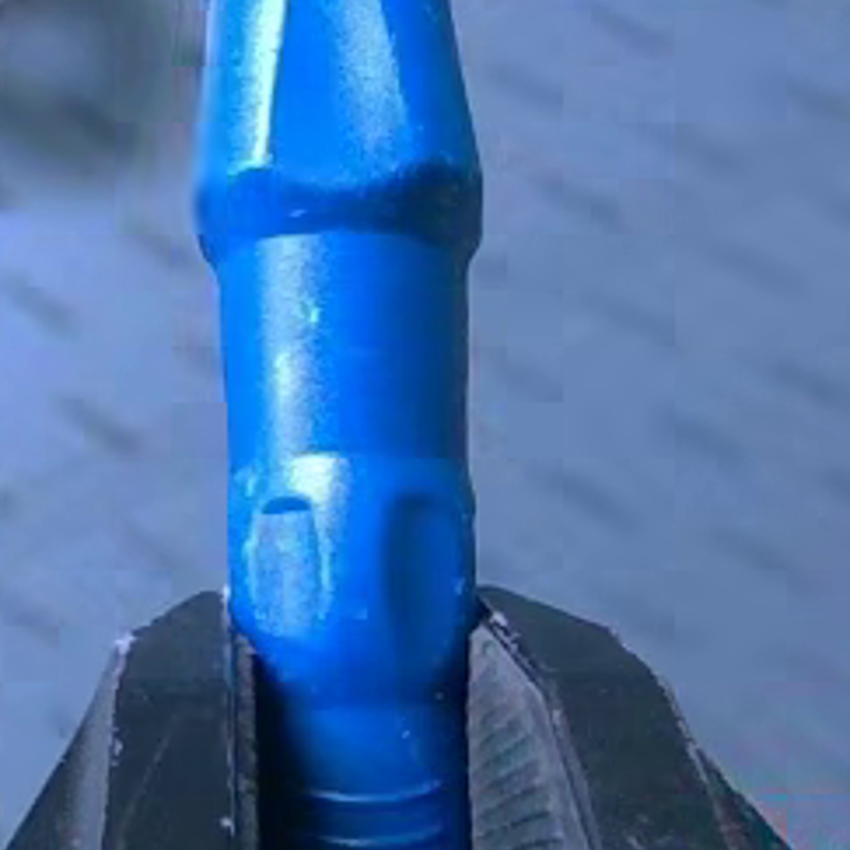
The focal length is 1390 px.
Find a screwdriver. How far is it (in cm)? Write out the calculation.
Position in the image: (341, 190)
Edge pixels: (232, 577), (470, 577)
Apparent span = 470 − 232 = 238 px
Physical span ≈ 1.6 cm
Depth = focal length × physical span / apparent span = 1390 × 1.6 / 238 = 9.3 cm
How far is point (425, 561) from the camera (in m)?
0.093
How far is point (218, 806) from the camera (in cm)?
7.2
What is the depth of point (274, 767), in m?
0.093
